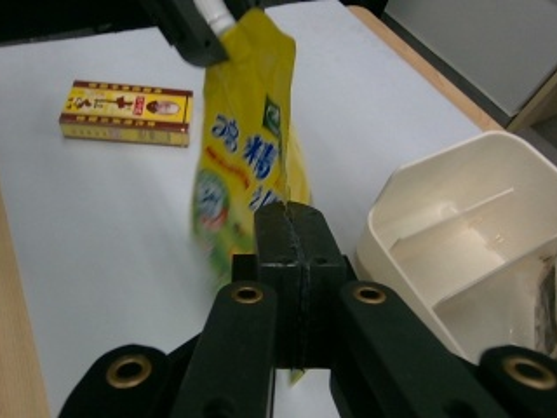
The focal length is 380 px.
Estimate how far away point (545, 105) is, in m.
1.322
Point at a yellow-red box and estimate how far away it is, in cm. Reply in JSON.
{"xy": [112, 112], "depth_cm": 36.0}
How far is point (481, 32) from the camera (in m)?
1.316
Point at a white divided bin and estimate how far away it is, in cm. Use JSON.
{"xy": [476, 211], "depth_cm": 30.7}
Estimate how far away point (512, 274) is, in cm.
32.8
